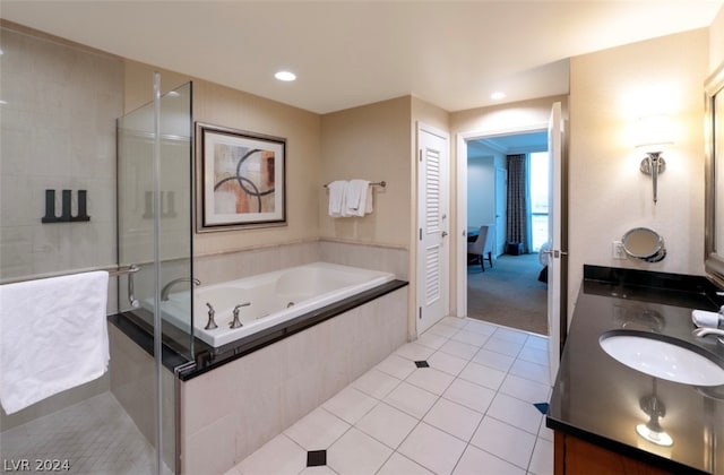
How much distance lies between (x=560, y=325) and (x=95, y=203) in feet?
10.5

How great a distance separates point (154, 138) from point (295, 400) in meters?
1.70

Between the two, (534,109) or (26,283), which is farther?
(534,109)

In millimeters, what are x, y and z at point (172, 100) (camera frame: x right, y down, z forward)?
(-968, -702, 1699)

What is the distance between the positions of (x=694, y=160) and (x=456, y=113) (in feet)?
6.96

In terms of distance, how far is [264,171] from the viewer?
3152 millimetres

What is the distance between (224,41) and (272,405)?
2.20 meters

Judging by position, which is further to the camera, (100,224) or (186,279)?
(100,224)

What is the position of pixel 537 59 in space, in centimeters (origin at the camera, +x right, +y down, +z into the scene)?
(119, -121, 226)

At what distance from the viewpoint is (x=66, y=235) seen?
1.99m

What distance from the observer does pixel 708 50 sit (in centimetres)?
183

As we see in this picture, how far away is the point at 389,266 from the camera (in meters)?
3.23

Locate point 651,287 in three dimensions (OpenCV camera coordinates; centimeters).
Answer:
(170, 30, 195)

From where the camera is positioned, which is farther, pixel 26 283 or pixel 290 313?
pixel 290 313

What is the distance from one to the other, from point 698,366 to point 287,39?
245 cm

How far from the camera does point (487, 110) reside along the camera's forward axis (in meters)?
3.36

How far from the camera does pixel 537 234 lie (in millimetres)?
8102

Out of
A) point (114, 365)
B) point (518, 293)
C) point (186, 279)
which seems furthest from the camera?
point (518, 293)

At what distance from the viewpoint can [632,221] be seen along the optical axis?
2025 mm

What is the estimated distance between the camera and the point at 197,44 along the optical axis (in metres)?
2.09

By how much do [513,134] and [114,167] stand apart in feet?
11.0

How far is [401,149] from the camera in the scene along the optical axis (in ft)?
10.1

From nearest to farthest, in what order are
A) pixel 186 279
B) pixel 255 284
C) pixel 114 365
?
1. pixel 186 279
2. pixel 114 365
3. pixel 255 284
